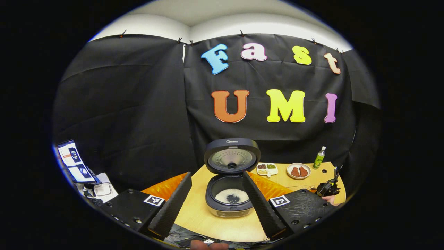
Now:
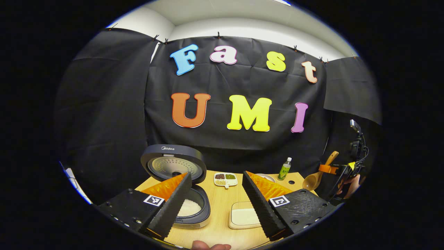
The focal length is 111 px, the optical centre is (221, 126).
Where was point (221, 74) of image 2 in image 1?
[255, 70]
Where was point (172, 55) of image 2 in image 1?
[203, 56]
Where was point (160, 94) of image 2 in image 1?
[200, 93]
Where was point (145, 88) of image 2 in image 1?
[183, 89]
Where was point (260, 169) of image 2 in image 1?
[298, 159]
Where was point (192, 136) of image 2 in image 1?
[234, 131]
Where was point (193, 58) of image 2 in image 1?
[224, 57]
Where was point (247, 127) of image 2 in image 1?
[285, 119]
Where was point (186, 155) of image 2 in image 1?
[248, 146]
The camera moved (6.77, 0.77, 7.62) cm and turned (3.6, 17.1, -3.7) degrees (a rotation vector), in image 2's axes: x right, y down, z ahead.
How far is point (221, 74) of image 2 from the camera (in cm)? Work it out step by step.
Match in image 1: (255, 70)
Lens distortion: too large to triangulate
Depth by eye ≈ 77.7 cm
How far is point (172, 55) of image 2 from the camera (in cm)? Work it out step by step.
Match in image 1: (203, 56)
Lens distortion: too large to triangulate
Depth by eye ≈ 74.7 cm
